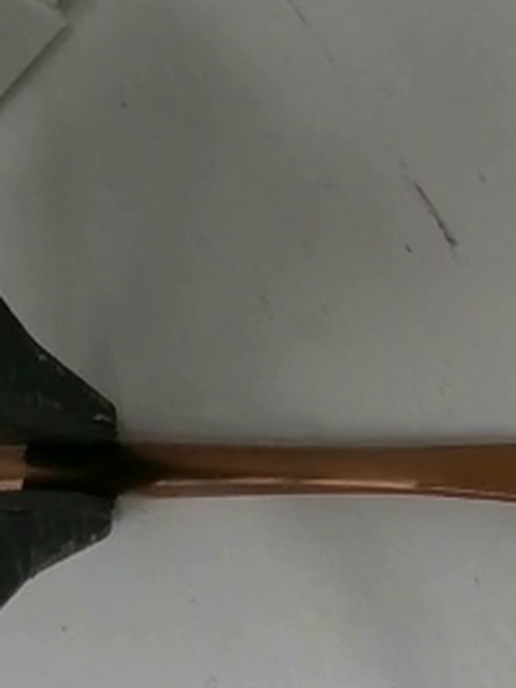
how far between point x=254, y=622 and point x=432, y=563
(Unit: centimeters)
around 2.6 cm
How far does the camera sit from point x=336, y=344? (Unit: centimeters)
around 13.3 cm
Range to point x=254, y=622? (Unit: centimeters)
around 13.4 cm
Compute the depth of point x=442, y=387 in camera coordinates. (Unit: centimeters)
around 12.7 cm
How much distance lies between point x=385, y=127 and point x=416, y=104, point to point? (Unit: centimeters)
around 0.5 cm
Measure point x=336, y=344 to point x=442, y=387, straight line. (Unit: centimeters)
around 1.5 cm
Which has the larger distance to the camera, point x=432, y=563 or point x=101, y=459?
point x=101, y=459
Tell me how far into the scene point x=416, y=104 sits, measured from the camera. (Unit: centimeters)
around 13.2 cm
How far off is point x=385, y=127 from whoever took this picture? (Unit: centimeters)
around 13.4 cm
